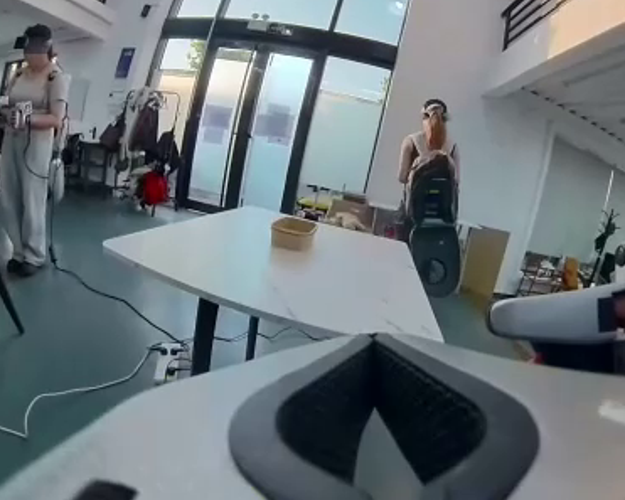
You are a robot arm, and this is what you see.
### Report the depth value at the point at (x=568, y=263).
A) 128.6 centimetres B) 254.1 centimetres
B

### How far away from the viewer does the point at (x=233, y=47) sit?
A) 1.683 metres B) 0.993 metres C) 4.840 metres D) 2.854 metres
D

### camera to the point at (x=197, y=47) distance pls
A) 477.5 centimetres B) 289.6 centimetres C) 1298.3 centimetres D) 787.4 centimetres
B

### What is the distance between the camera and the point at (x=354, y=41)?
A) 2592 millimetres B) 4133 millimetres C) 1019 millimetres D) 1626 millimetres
A

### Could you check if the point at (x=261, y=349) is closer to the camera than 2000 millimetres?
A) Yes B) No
A

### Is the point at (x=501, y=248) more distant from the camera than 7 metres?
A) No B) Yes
A

